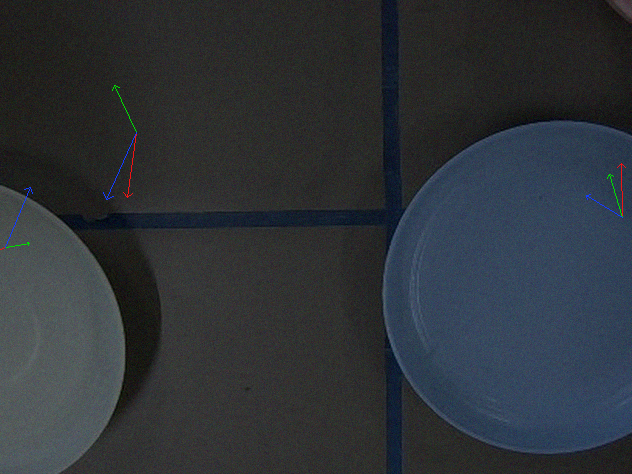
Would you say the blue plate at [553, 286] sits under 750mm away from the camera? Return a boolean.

True

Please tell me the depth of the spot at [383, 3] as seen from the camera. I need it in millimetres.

420mm

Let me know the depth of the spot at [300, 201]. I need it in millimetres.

443mm

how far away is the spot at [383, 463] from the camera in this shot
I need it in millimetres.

466mm

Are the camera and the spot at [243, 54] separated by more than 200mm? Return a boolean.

True

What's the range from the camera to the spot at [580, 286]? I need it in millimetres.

434mm

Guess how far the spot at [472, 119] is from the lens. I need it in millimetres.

427mm

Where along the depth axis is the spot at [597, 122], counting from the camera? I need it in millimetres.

421mm

